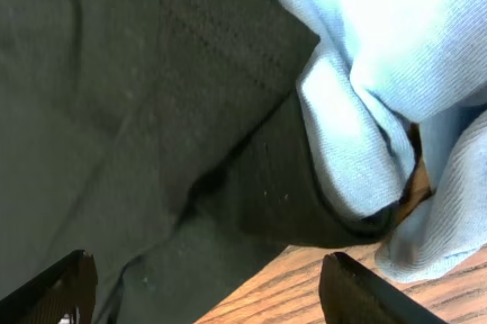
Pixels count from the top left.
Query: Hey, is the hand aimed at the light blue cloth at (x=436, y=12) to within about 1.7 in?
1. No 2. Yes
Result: 1
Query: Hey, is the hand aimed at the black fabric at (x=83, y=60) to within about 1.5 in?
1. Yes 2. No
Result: 2
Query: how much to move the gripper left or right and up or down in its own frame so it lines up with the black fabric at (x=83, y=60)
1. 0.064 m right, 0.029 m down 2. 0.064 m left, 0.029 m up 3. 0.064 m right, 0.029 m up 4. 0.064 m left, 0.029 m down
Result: 2
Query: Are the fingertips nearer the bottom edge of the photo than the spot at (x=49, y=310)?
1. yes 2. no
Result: 2
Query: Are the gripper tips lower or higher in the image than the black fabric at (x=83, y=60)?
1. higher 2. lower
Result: 2
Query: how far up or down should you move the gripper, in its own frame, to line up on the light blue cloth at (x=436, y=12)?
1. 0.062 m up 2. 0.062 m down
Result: 1
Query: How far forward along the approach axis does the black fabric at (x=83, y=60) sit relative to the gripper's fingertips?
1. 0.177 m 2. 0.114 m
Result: 2
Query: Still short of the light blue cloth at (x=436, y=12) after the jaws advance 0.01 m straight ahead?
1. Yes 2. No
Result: 1
